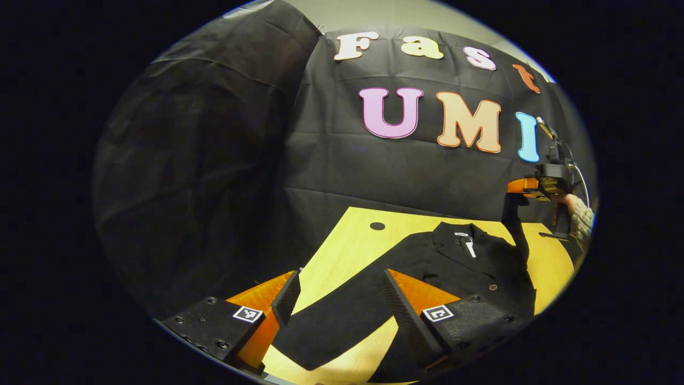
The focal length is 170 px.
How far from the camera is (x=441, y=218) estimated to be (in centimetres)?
58.1

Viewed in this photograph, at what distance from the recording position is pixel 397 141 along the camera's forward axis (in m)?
0.71

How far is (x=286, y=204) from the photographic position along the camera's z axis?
89.7 cm

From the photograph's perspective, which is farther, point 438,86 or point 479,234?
point 438,86

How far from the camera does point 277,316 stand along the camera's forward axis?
0.229 feet

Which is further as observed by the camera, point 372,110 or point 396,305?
point 372,110

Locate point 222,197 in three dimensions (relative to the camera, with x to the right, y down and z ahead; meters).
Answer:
(-0.356, 0.009, 0.412)

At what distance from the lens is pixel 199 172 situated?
31.9cm

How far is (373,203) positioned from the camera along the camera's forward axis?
2.701 feet

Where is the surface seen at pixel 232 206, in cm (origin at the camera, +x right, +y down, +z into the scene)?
(-35.0, 4.2, 46.2)

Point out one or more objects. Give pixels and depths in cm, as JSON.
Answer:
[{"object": "table", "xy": [342, 252], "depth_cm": 39.6}]

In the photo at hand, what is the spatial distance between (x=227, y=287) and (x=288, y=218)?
1.934 ft

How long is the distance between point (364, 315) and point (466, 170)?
752 millimetres

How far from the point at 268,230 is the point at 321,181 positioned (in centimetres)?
38.2

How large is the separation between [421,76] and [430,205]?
28.58 inches

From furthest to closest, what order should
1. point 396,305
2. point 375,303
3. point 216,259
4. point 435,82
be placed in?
point 435,82 → point 216,259 → point 375,303 → point 396,305

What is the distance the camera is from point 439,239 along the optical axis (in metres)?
0.43

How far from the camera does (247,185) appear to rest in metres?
0.54
